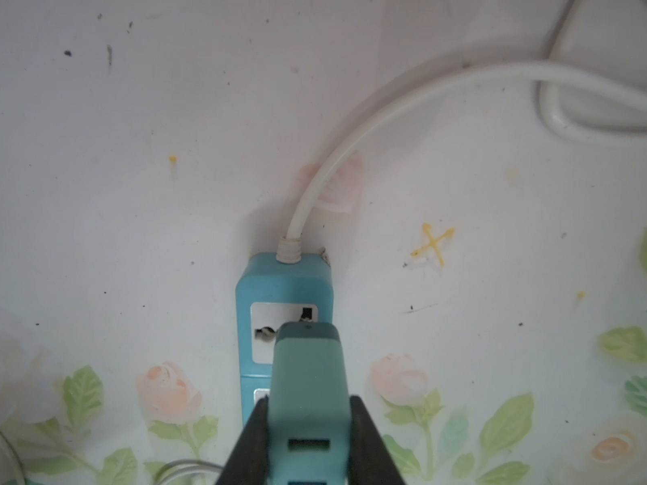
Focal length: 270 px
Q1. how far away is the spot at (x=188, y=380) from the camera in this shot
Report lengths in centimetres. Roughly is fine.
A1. about 18 cm

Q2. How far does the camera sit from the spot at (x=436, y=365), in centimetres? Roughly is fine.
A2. about 18 cm

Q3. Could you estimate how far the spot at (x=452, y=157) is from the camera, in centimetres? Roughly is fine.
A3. about 15 cm

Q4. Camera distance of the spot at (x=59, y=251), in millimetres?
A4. about 156 mm

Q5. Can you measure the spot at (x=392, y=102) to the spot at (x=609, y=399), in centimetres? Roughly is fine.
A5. about 24 cm

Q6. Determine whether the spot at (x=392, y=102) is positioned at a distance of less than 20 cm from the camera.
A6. yes

